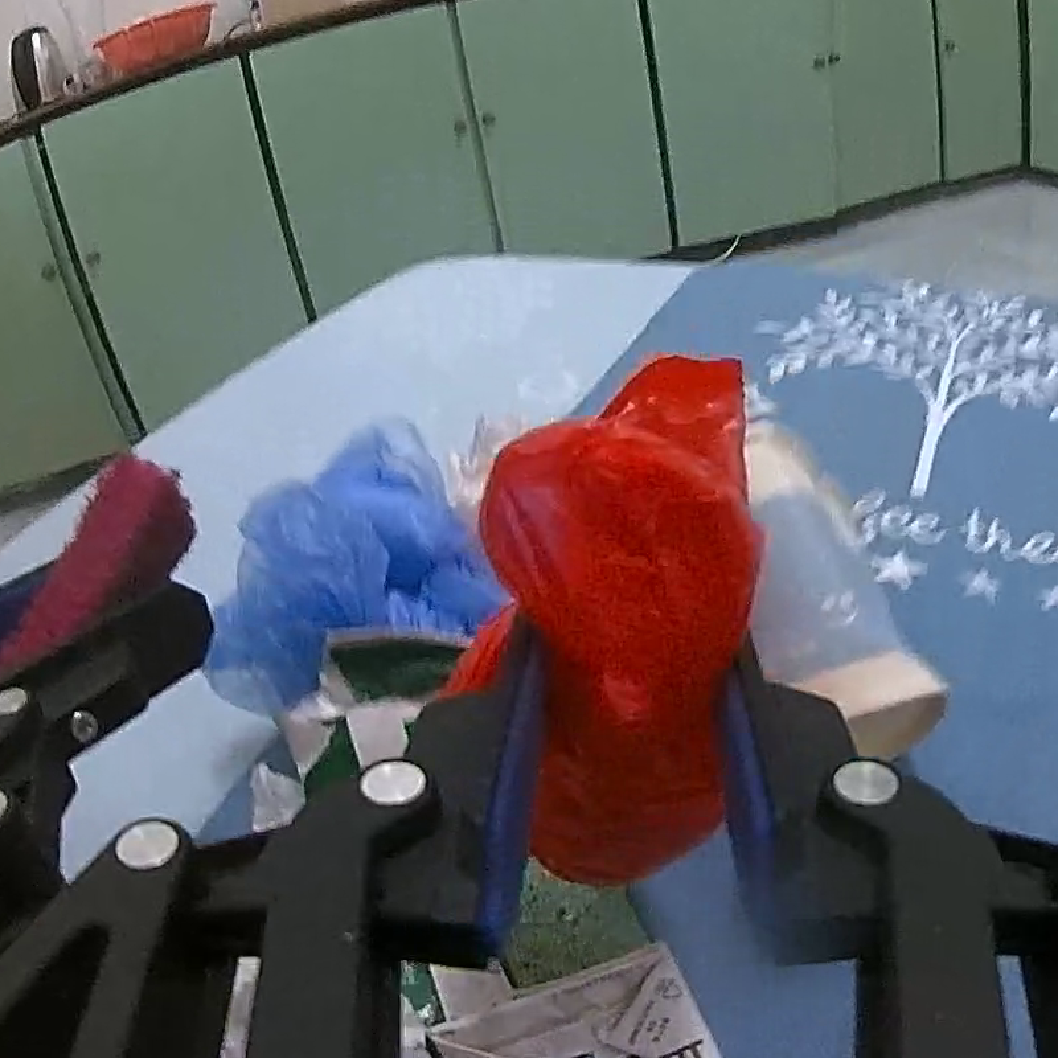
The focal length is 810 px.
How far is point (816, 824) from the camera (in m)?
0.072
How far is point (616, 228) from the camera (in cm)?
184.5
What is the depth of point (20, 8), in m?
1.383
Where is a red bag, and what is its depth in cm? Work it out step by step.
Location: (626, 614)
Edges: (509, 603), (748, 636)
Apparent span = √((748 - 509)² + (636 - 603)²) = 241 px
Real span ≈ 3.3 cm
Distance = focal length · real span / apparent span = 810 · 3.3 / 241 = 11.1 cm
